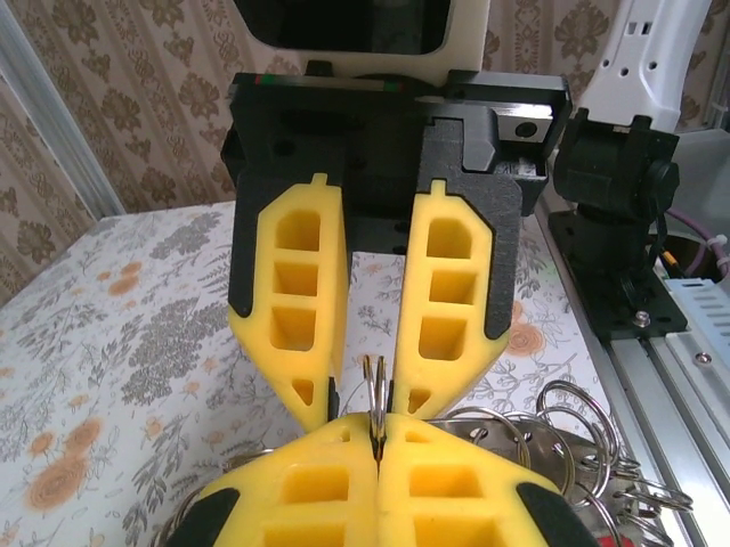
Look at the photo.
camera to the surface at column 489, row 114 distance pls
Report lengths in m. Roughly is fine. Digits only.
0.12
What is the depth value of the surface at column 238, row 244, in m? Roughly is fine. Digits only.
0.11
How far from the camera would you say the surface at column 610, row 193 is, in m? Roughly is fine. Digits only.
0.35
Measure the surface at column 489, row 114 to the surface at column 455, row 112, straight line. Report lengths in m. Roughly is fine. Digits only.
0.01
